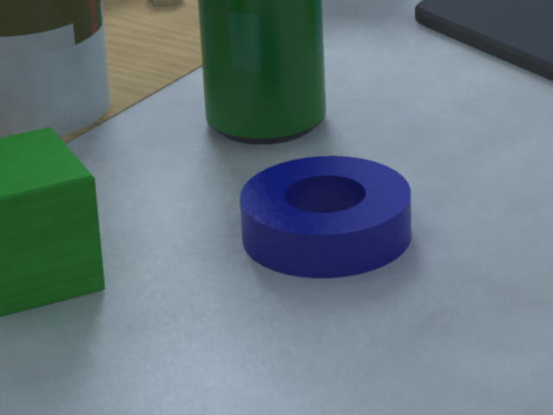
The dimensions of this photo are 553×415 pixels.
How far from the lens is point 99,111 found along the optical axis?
0.96 metres

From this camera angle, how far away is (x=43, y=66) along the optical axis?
36.54 inches

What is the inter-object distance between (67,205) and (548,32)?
0.979 ft

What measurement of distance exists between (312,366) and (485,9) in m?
0.32

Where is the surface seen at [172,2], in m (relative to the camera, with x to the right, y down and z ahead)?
(-0.052, -0.102, 1.071)

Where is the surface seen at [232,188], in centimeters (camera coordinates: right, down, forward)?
(-1.8, -0.8, 89.6)

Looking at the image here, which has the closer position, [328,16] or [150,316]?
[150,316]

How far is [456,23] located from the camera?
3.341 feet

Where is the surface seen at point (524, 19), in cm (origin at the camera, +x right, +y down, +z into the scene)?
(11.7, -8.9, 101.9)

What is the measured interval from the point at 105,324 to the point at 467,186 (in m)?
0.17

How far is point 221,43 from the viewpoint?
0.91 metres

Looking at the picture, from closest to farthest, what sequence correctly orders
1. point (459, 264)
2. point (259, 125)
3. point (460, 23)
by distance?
point (459, 264) < point (259, 125) < point (460, 23)

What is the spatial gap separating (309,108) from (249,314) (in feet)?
0.49

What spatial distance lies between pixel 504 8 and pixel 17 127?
0.25 meters

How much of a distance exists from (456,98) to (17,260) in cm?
24.9

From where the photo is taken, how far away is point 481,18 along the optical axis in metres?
1.02

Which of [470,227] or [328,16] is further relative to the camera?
[328,16]

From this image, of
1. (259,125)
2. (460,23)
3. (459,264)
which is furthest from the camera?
(460,23)

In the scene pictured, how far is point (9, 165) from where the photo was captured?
812 millimetres

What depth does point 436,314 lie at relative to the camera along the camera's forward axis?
31.44 inches

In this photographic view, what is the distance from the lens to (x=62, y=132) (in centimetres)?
94.6

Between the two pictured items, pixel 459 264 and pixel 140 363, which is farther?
pixel 459 264

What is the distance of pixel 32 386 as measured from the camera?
76.7 centimetres
